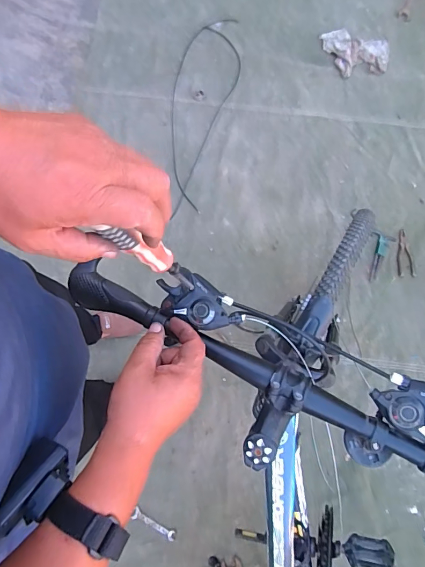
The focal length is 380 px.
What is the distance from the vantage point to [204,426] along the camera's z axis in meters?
1.156

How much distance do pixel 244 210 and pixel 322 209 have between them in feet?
0.870

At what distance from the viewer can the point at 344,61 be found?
138.2 centimetres

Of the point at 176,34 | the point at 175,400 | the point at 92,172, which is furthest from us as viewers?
the point at 176,34

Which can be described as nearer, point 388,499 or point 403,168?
point 388,499

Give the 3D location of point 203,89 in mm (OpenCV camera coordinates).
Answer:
(-33, -718, 1419)

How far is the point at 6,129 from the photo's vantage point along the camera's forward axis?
235mm

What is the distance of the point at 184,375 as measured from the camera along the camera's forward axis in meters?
0.358

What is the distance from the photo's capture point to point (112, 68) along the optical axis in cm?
146.0

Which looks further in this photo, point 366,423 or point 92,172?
point 366,423

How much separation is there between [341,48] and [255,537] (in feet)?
5.329

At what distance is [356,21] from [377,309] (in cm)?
105.7

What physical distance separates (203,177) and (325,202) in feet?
1.411

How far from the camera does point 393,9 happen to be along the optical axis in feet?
4.589

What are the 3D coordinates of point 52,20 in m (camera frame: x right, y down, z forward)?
(-0.643, -1.060, 1.543)

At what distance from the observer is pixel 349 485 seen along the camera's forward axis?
1.135 meters

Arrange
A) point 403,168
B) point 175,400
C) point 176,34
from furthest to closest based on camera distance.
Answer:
point 176,34, point 403,168, point 175,400

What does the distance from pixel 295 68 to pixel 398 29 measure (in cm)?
39.7

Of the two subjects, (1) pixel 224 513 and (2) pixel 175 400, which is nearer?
(2) pixel 175 400

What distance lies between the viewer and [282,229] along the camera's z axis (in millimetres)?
1307

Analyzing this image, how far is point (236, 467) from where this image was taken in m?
1.122

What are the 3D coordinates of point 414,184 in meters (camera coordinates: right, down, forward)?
(0.673, -0.330, 1.277)

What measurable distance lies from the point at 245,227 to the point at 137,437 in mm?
1052
